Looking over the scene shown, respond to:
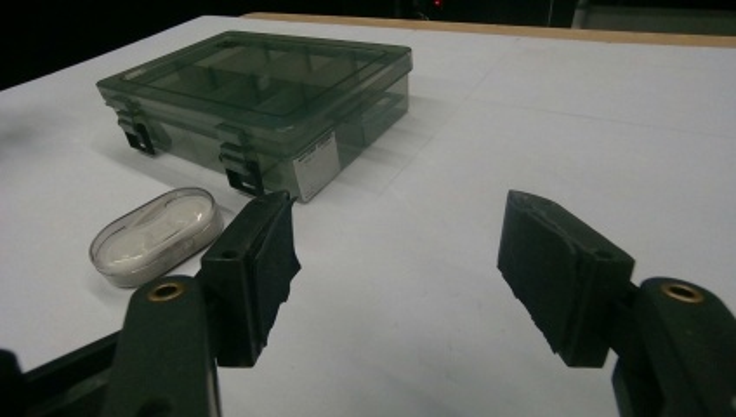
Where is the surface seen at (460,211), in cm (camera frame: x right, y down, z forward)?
(5.0, 0.2, 20.1)

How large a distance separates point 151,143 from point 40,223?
8.7cm

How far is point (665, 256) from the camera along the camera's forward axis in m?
0.165

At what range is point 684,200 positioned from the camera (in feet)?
0.621

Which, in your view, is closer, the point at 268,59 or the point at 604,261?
the point at 604,261

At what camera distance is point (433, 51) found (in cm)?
38.2

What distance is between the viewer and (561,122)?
10.10 inches

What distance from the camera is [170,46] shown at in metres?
0.500

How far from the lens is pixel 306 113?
19.9 cm

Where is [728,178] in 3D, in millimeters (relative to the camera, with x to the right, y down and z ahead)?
(191, -16, 198)

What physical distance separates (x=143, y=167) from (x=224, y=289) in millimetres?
245

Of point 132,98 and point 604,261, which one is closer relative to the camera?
point 604,261

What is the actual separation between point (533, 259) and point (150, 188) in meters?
0.246

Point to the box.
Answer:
[261, 105]

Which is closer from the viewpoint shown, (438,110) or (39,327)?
(39,327)

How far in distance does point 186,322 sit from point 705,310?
84 mm

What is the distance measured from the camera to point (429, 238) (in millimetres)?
188

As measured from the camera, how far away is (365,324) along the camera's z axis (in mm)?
156

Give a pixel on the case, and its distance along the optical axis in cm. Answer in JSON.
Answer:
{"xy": [157, 235], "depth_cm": 18.7}
